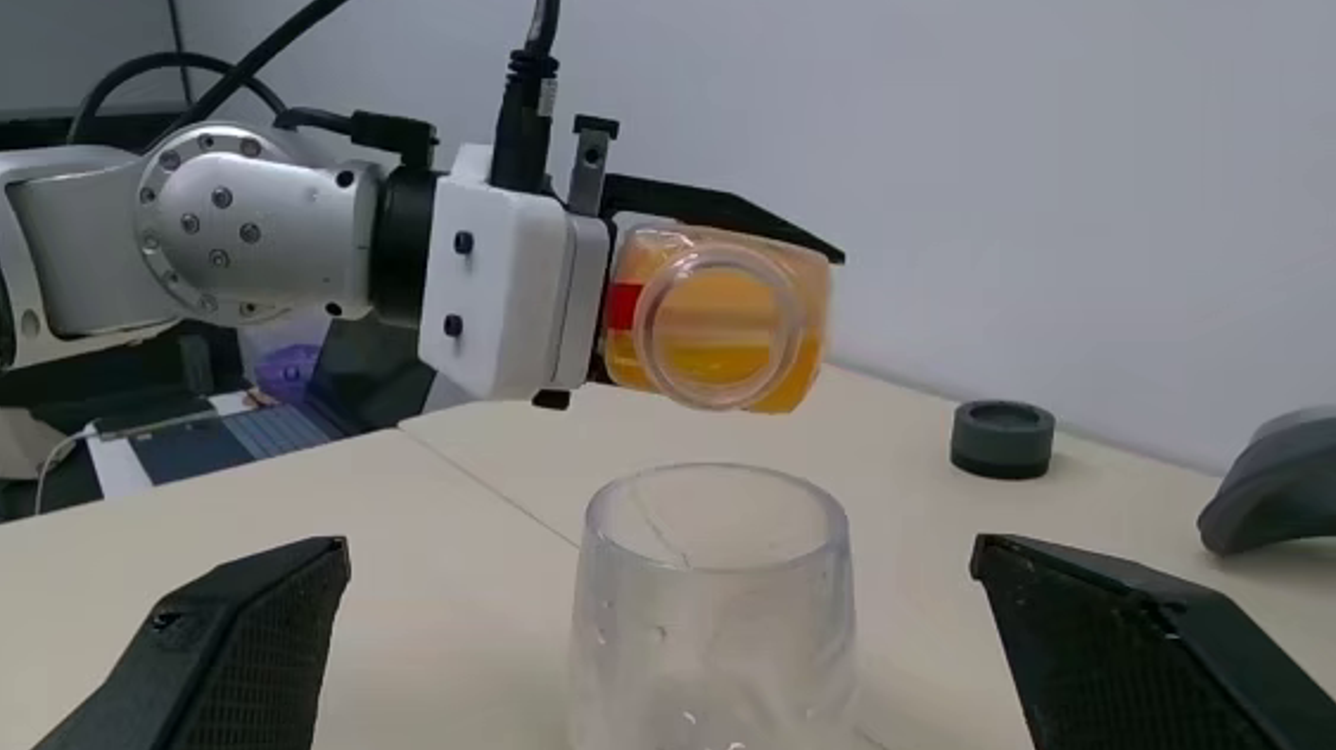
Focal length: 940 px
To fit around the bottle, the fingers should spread 0.054 meters.
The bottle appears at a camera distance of 0.229 meters.
